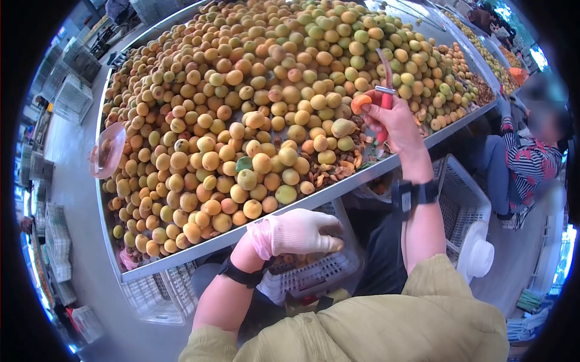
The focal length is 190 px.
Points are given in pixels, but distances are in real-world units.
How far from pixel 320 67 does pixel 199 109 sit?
13.48 inches

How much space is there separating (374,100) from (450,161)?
634mm

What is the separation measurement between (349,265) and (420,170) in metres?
0.443

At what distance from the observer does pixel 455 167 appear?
0.641 metres

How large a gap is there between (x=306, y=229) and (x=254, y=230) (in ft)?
0.242

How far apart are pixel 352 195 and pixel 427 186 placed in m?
0.504

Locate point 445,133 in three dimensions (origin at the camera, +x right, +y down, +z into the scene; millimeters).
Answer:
(445, -149, 418)

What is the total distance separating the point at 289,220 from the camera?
26.6 centimetres

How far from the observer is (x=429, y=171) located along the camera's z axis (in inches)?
10.04

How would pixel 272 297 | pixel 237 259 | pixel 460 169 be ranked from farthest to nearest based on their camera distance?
pixel 460 169 → pixel 272 297 → pixel 237 259

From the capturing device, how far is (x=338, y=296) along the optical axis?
0.442 m

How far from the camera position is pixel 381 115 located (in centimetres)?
26.3

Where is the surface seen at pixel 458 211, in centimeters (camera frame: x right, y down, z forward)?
(103.2, 18.4, 86.1)

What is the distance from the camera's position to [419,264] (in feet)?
0.851

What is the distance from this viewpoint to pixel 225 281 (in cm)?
23.5

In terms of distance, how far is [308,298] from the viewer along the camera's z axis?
474 millimetres

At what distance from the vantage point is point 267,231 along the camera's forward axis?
24.9 centimetres

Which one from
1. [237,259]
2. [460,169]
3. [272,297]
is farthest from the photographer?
[460,169]

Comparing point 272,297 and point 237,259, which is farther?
point 272,297

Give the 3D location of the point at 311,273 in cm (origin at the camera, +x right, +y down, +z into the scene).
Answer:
(4.7, 34.1, 63.7)

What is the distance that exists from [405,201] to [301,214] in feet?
0.549

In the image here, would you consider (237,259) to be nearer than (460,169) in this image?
Yes
